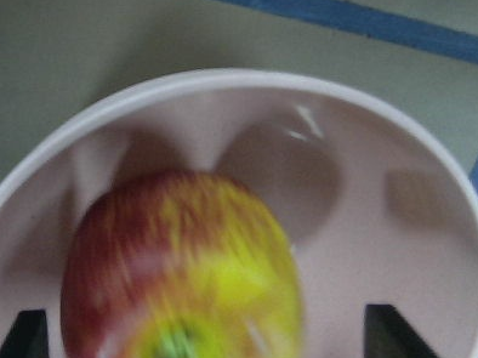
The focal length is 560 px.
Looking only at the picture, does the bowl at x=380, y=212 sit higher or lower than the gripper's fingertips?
higher

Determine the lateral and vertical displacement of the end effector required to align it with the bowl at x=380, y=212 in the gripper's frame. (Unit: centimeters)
6.2 right, 2.5 up

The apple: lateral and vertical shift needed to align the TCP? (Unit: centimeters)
0.6 left, 0.9 up

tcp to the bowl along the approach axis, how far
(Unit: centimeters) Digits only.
3.0

